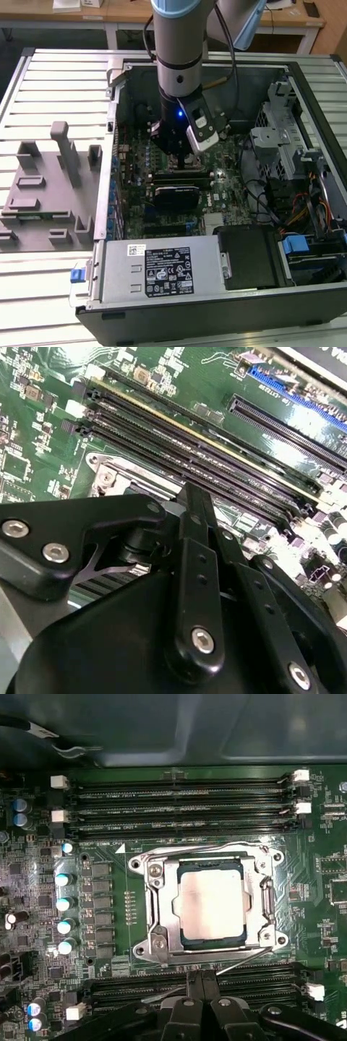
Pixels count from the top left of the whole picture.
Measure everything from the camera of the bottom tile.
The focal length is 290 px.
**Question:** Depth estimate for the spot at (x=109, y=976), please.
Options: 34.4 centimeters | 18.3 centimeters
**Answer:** 18.3 centimeters

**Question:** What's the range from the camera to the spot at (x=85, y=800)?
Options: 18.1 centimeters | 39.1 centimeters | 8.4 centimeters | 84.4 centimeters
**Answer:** 18.1 centimeters

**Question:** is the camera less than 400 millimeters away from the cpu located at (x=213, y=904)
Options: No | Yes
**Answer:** Yes

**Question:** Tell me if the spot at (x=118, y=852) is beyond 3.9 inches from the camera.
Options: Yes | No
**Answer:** Yes

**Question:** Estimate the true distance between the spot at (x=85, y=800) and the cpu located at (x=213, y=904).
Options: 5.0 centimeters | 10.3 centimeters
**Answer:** 10.3 centimeters

